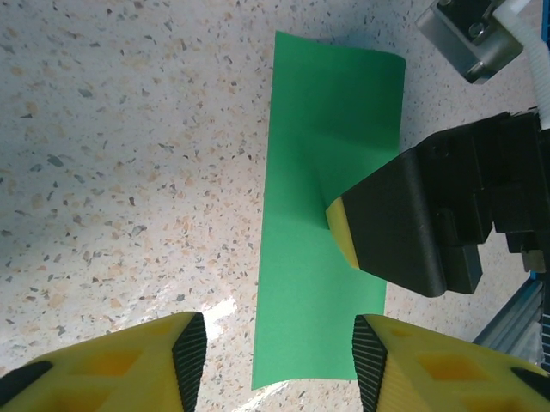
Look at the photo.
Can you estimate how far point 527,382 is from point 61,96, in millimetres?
147 mm

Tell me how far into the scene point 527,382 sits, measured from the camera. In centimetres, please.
5.7 cm

